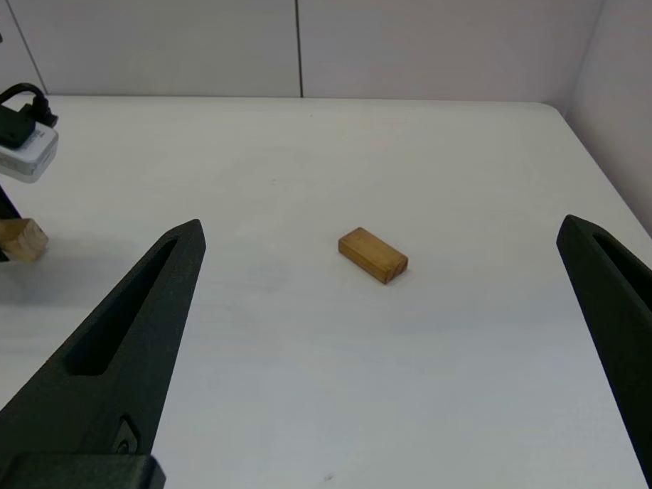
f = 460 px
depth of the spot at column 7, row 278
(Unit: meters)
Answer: 0.381 m
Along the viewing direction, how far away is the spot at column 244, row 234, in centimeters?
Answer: 44.3 cm
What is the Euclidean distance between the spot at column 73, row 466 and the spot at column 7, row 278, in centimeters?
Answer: 41.0 cm
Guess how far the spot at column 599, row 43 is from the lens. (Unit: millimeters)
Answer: 608 mm
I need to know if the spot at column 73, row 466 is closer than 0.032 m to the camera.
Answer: No
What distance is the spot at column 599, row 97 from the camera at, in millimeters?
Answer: 610 mm
